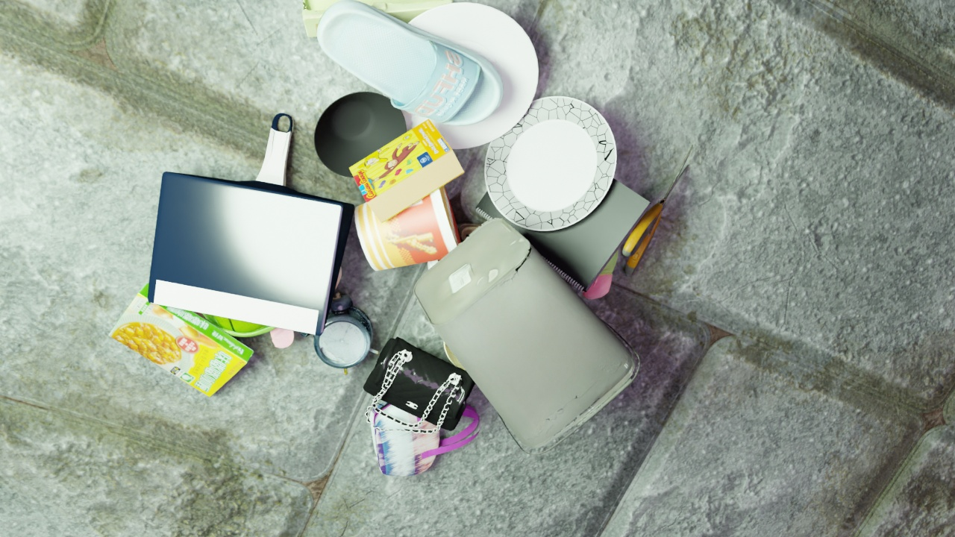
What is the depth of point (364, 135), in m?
0.888
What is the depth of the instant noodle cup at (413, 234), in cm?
94.7
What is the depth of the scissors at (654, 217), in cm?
98.9
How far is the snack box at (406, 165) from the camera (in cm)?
89.9
